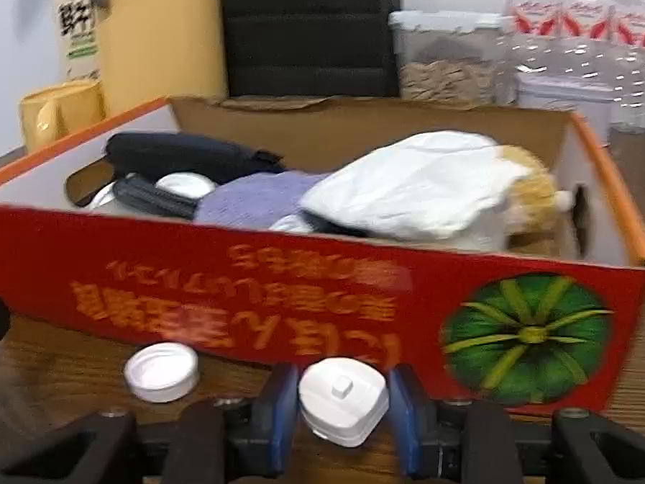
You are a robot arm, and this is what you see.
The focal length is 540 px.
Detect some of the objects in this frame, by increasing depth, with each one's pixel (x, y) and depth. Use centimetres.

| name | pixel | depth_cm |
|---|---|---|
| round white cap | [342, 400] | 13.9 |
| round white cap | [165, 372] | 21.0 |
| white cloth | [433, 186] | 21.4 |
| purple cloth | [257, 201] | 27.5 |
| round white cap | [188, 185] | 28.1 |
| yellow mug | [49, 114] | 45.7 |
| clear plastic food container | [443, 56] | 52.5 |

